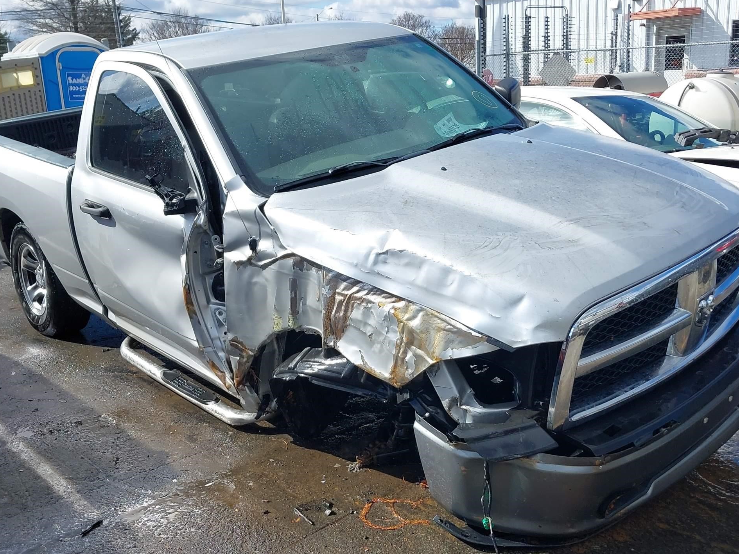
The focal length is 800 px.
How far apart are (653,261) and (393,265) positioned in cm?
90

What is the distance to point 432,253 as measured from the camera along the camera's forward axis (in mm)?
2785

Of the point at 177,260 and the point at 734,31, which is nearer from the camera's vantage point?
the point at 177,260

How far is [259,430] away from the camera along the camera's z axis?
4.43 meters

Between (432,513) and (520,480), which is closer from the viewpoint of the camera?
(520,480)

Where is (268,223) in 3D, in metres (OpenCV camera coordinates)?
(-0.41, -0.22, 3.30)

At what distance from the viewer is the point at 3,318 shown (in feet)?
22.7

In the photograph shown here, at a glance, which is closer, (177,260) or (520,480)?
(520,480)

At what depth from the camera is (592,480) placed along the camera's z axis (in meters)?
2.63

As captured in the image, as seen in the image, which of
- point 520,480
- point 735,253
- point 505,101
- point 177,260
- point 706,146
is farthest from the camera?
point 706,146

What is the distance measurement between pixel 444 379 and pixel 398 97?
1.95 meters

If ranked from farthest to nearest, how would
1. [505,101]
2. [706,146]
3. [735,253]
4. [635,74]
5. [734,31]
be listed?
[734,31]
[635,74]
[706,146]
[505,101]
[735,253]

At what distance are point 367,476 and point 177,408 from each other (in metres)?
1.54

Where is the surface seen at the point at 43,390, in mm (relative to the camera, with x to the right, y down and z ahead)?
(-2135, 746, 5268)

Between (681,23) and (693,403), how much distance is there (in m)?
25.0

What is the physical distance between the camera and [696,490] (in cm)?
358

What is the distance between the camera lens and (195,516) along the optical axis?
3632 millimetres

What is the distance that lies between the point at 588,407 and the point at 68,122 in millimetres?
5859

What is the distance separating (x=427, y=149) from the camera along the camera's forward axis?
151 inches

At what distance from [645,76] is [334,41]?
31.1 feet

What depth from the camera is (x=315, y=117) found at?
390 cm

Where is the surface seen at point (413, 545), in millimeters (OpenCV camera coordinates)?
(180, 1112, 3278)

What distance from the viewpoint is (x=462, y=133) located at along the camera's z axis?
407 centimetres
